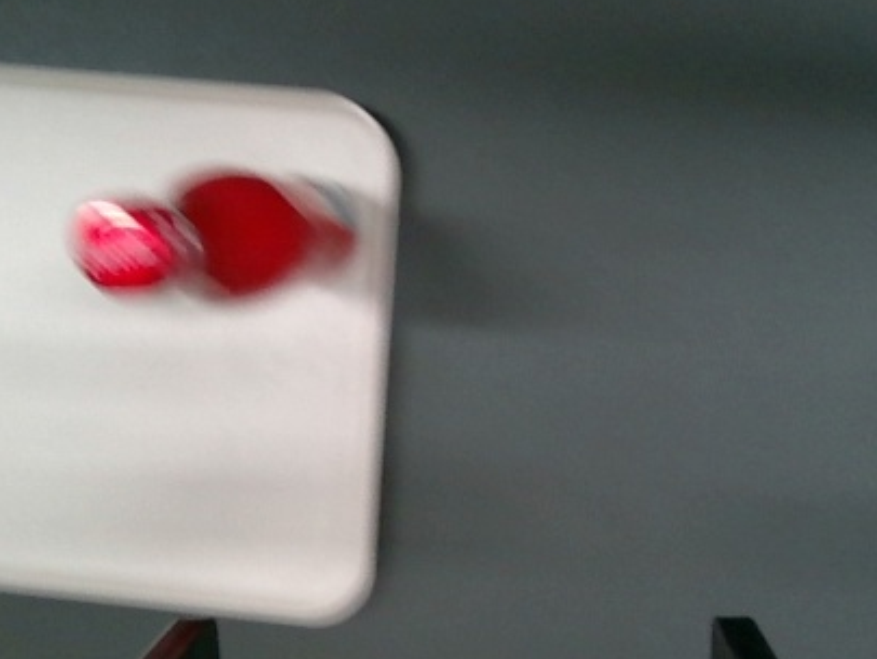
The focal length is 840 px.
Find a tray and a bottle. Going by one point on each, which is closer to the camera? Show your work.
Tray: at (44, 456), depth ≈ 43.6 cm
Bottle: at (215, 235), depth ≈ 27.3 cm
Depths: 27.3 < 43.6
Closer to the camera: bottle
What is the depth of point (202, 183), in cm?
28.8
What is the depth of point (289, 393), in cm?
42.5
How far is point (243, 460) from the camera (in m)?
0.432
